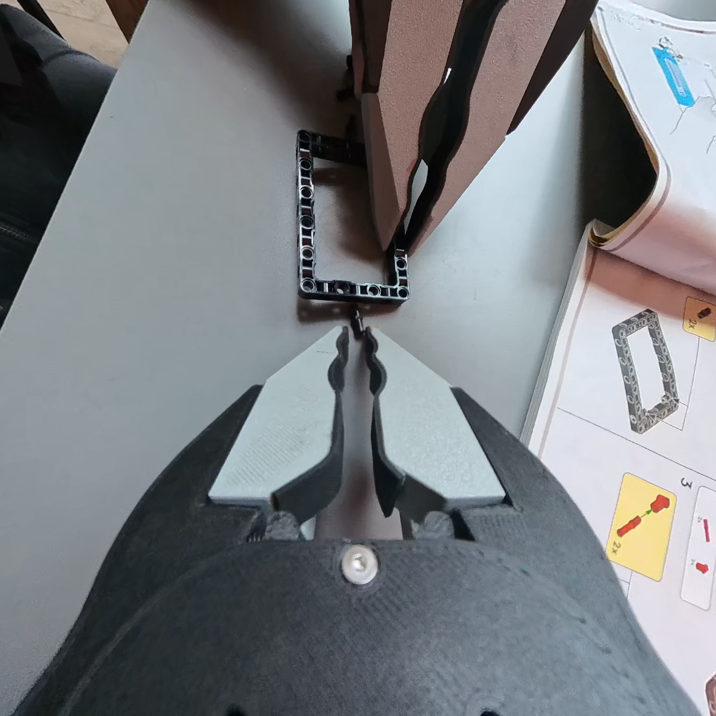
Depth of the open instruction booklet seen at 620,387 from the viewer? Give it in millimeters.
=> 159 mm.
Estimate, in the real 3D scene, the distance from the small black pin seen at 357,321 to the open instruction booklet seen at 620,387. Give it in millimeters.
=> 143 mm.
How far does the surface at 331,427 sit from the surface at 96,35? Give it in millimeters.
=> 1610 mm.
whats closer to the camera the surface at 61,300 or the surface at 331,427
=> The surface at 331,427.
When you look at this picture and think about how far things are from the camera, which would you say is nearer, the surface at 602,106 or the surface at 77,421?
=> The surface at 77,421.
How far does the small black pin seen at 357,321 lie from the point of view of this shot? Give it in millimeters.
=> 151 mm.
